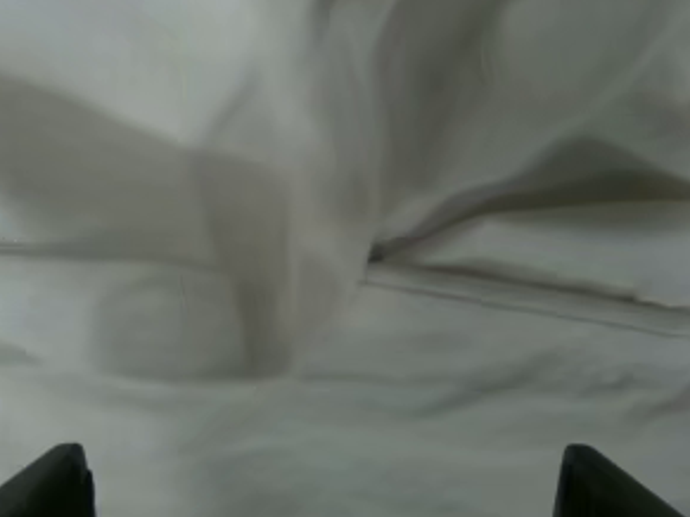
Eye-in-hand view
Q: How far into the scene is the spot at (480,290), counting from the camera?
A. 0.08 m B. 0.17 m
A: B
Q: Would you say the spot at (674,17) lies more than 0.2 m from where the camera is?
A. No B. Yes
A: A
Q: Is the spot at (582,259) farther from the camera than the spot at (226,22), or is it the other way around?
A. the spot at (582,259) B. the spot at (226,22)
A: A
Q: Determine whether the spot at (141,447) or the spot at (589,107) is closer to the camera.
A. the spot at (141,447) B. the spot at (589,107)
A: B
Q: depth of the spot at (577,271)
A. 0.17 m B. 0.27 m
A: A
